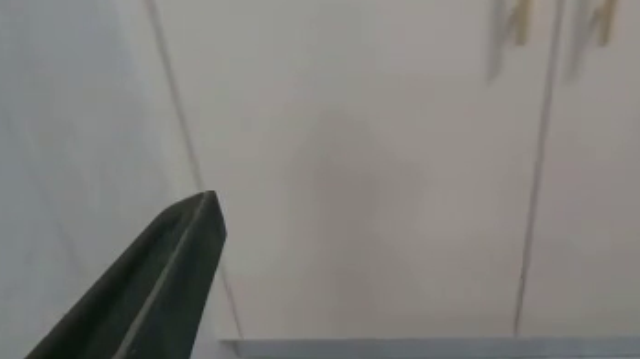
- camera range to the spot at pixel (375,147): 69 centimetres
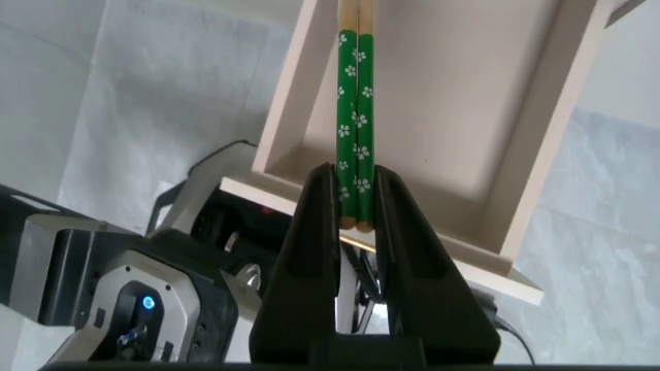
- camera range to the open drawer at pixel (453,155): 56 centimetres
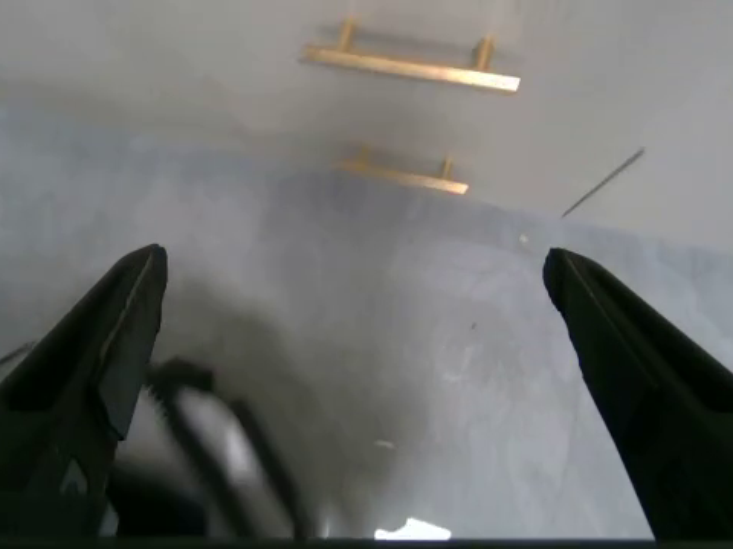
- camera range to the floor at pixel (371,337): 73 centimetres
